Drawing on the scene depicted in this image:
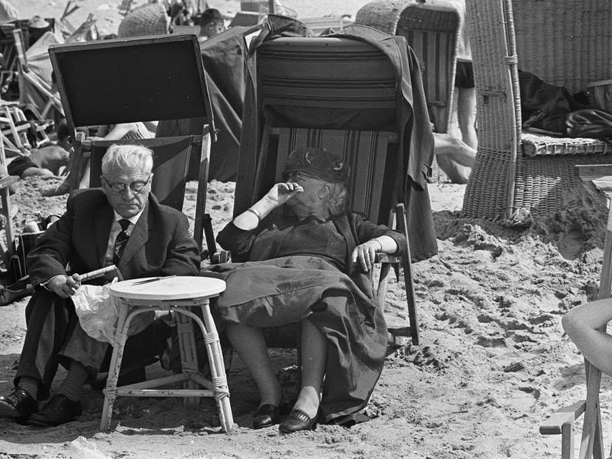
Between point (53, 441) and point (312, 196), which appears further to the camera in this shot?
point (312, 196)

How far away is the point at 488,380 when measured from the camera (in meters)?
8.76

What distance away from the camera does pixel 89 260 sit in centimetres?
819

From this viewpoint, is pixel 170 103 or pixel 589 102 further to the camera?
pixel 589 102

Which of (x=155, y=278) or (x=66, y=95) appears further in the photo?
(x=66, y=95)

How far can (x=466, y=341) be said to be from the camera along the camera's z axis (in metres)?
9.91

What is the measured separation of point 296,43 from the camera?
984 centimetres

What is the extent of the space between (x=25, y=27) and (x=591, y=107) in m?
23.8

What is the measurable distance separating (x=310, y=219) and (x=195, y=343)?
1147mm

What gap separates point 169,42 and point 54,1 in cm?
5399

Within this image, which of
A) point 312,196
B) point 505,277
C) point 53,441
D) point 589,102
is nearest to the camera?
point 53,441

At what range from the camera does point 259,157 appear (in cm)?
988

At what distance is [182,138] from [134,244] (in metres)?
1.93

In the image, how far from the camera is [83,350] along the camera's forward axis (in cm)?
782

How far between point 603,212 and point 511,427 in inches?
213

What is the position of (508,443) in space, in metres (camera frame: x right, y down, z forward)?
(0.83, 0.87, 7.21)

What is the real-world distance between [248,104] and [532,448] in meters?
3.30

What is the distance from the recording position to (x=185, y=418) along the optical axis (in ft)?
26.2

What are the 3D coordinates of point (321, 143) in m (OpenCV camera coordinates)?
(0.09, -0.48, 9.87)

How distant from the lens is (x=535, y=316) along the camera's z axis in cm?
1049

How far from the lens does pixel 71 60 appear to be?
32.9 feet

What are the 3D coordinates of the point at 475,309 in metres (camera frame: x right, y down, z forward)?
(1.04, 0.49, 10.83)

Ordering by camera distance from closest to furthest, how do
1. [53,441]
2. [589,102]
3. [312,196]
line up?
[53,441]
[312,196]
[589,102]
